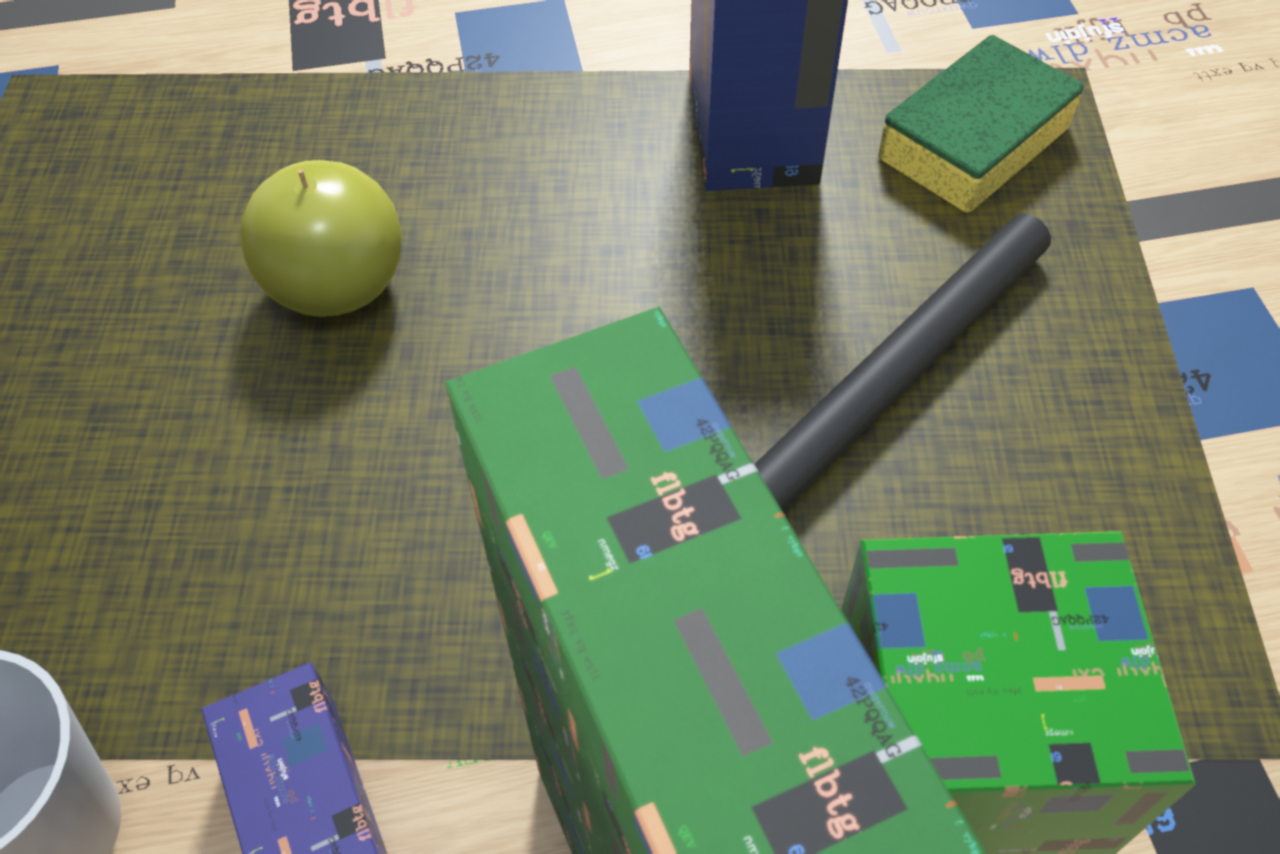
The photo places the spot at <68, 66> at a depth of 74.8 centimetres.
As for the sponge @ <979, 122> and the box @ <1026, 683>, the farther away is the sponge.
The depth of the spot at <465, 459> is 29.4 centimetres.
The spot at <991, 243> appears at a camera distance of 62.5 centimetres.
